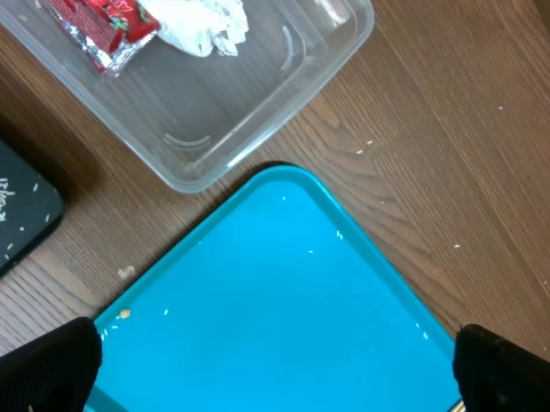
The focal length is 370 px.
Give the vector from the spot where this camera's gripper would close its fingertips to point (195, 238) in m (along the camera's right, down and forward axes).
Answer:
(-0.072, -0.005, 0.243)

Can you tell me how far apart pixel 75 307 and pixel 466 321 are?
0.423 metres

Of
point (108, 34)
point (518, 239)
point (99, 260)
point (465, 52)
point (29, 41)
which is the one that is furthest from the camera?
point (518, 239)

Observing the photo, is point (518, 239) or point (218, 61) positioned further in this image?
point (518, 239)

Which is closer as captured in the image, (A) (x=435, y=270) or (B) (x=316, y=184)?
(B) (x=316, y=184)

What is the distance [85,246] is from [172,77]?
0.544ft

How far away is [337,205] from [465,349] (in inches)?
10.85

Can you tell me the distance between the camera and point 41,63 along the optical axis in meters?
0.298

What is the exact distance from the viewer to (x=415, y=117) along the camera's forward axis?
1.258ft

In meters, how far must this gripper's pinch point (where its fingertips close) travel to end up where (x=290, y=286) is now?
0.284

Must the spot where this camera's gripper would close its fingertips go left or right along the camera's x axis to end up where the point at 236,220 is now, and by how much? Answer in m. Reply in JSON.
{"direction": "left", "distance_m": 0.036}

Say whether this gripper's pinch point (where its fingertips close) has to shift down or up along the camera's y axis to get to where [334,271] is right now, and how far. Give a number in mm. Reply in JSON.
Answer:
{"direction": "down", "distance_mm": 34}

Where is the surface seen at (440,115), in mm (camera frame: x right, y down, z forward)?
(175, -96, 390)

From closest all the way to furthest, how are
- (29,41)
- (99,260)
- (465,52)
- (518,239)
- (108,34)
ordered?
(108,34) < (29,41) < (99,260) < (465,52) < (518,239)

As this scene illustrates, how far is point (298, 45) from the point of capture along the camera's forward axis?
341 mm

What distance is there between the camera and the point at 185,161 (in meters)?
0.333

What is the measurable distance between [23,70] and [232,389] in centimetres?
34.4

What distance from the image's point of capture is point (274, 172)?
0.346m

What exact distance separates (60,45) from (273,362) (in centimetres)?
34.7

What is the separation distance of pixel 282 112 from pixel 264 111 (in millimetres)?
17

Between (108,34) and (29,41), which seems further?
(29,41)

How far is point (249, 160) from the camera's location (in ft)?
1.144

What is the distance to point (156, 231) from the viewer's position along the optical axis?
1.109ft

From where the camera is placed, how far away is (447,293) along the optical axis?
0.425m

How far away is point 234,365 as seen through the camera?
1.225ft

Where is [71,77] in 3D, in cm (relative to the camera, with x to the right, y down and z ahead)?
(-16.3, -10.4, 29.9)

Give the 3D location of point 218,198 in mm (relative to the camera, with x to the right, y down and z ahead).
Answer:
(-52, -7, 346)
